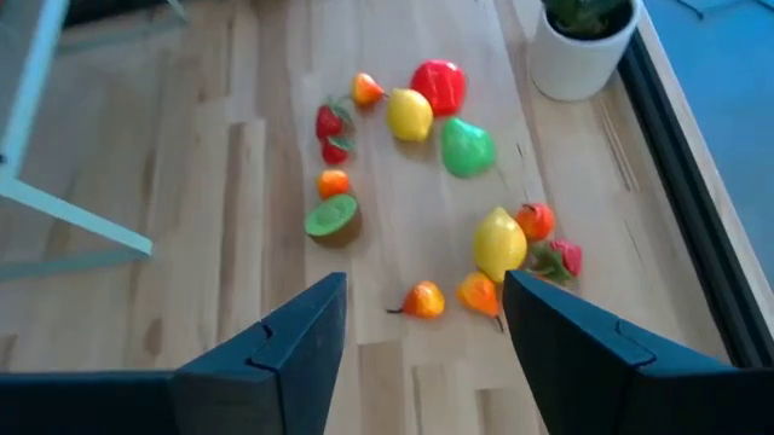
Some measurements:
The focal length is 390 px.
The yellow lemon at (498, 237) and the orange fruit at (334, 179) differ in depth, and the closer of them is the yellow lemon.
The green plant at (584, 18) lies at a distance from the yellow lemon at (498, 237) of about 188 mm.
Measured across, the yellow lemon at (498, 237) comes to 43 mm.
